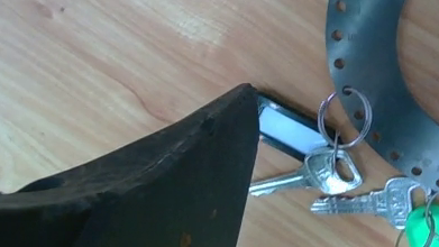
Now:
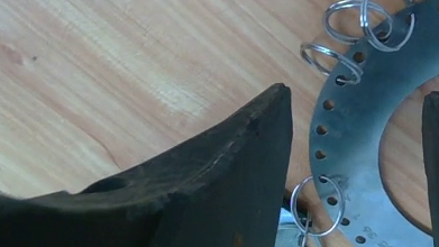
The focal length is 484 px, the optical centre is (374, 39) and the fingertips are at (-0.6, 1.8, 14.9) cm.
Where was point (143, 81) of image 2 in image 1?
[162, 15]
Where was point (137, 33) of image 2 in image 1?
out of view
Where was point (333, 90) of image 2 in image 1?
out of view
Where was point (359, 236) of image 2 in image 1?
[393, 152]
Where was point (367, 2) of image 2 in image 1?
out of view
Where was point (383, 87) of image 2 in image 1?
out of view
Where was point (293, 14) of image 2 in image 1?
out of view
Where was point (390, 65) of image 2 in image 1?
out of view
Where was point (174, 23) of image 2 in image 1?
out of view
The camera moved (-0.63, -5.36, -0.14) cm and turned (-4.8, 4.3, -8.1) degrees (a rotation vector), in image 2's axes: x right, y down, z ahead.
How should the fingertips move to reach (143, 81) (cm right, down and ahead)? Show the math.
Same point in image 1: (162, 15)
Lens distortion: small
Corrected for the turn = (162, 15) rotated by (4.8, -4.3, 8.1) degrees = (124, -61)
Parallax in y = -61 - 81 = -142 px
Pixels from centre = -61 - 39 = -100 px
Depth = (focal length × move down - pixels from centre × move ahead) / parallax = (484 × (-5.36) - (-100) × (-0.14)) / (-142) = (-2594.24 - 14) / (-142) = -2608.24 / (-142) = 18.4 cm
Right of the camera = (x - centre x) × depth / focal length = (143 - 374) × 18.4 / 484 = -8.8 cm
Down from the camera = (y - centre y) × depth / focal length = (81 - 39) × 18.4 / 484 = 1.6 cm
Offset = (right, down, depth) - fingertips = (-8.8, 1.6, 18.4) - (-0.6, 1.8, 14.9) = (-8.2, -0.2, 3.5) cm
Between the fingers? no
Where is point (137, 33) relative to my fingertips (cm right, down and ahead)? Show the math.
Same point in image 1: out of view, so can't triangulate
Depth ≈ 17.5 cm
Right of the camera ≈ -8.7 cm
Down from the camera ≈ -0.3 cm
Offset = (right, down, depth) - fingertips = (-8.7, -0.3, 17.5) - (-0.6, 1.8, 14.9) = (-8.1, -2.1, 2.6) cm
Between the fingers? no
